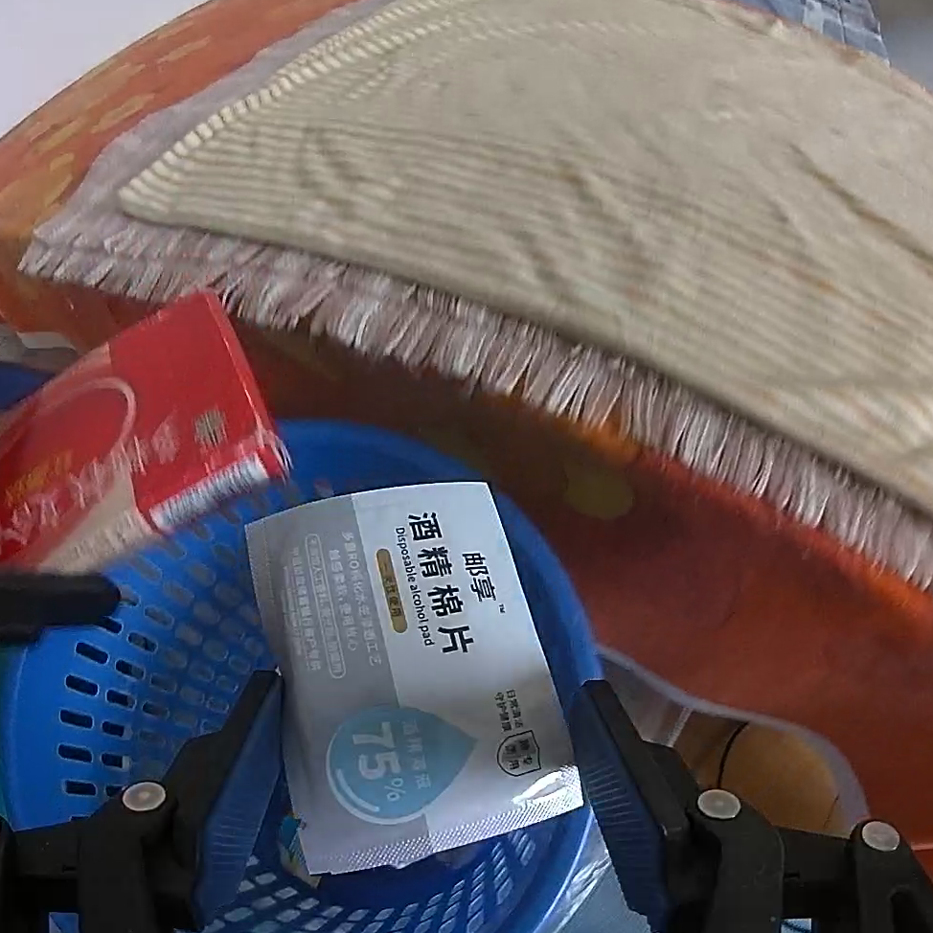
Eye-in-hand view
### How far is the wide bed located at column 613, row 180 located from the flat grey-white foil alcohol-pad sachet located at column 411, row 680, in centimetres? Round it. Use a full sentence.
The straight-line distance between the wide bed located at column 613, row 180 and the flat grey-white foil alcohol-pad sachet located at column 411, row 680 is 21 centimetres.

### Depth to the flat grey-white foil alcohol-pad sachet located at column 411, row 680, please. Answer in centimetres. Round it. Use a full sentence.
The distance from the camera to the flat grey-white foil alcohol-pad sachet located at column 411, row 680 is 12 centimetres.

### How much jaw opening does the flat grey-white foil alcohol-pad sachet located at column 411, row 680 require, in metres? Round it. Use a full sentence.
The true width of the flat grey-white foil alcohol-pad sachet located at column 411, row 680 is 0.05 metres.

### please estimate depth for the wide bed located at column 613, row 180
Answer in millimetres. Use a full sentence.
Measured from the camera, the wide bed located at column 613, row 180 is 205 millimetres away.

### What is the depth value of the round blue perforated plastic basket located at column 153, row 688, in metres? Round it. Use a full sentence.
In camera coordinates, the round blue perforated plastic basket located at column 153, row 688 has a depth of 0.31 metres.

